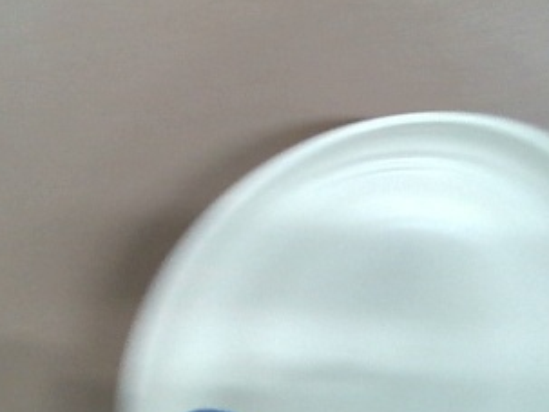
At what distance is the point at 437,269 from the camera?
9.92 inches

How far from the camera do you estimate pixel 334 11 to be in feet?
0.777

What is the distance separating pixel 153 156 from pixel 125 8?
0.049 metres

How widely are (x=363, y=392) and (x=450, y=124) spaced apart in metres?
0.101

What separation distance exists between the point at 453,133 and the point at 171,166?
3.71 inches

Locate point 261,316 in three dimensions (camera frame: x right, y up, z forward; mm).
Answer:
(-4, -38, 241)

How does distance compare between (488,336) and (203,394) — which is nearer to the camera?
(203,394)

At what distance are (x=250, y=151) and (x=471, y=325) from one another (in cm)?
10.4

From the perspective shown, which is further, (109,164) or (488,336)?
(488,336)

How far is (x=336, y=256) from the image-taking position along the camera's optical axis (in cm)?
24.3

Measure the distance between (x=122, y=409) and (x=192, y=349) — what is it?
3.6 centimetres

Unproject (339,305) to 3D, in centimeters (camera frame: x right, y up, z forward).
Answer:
(2.3, -3.5, 24.7)

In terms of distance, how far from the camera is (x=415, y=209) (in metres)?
0.246

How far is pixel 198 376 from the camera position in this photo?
23.8 cm

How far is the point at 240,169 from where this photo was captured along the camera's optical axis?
0.239 meters

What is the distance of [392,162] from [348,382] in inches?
3.16

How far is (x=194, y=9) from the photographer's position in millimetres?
228

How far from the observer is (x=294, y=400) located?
249mm

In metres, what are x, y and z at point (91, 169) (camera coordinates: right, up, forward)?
(-0.060, 0.012, 0.229)

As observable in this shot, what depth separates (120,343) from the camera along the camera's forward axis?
24.0 cm
